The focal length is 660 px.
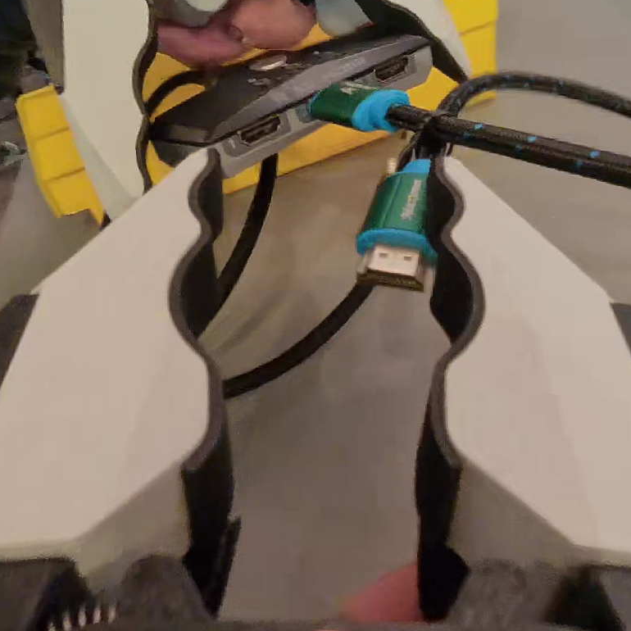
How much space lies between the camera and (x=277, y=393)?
27.7cm

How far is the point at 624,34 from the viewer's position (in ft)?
1.413

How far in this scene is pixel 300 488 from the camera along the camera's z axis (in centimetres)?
24.1

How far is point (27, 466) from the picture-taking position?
0.072 m
